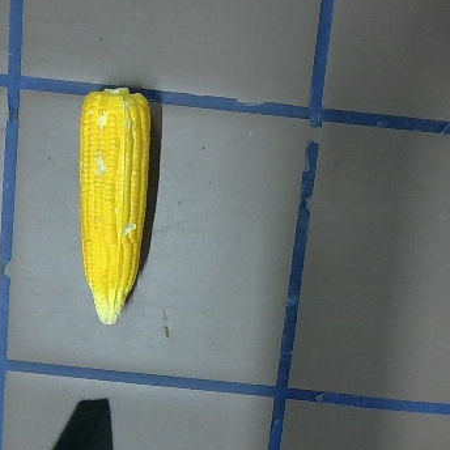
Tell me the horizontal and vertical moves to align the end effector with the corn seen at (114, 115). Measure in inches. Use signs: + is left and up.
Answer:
4.2, 3.3
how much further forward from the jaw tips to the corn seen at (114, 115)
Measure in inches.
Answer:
11.4
